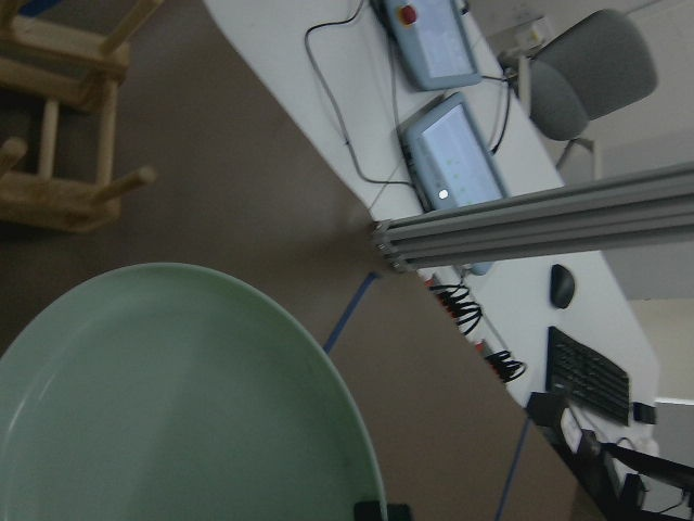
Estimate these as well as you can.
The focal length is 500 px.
What depth would a depth sensor at the camera report for point (111, 477)? -> Point (111, 477) has a depth from the camera of 22.4 centimeters.
For point (161, 328) and point (330, 266), which is farther from the camera? -> Given point (161, 328) and point (330, 266), the farther one from the lens is point (330, 266).
Can you tell how much farther the camera is from point (486, 165) than from point (465, 405)? -> The camera's distance to point (486, 165) is greater than its distance to point (465, 405) by 29.7 centimeters.
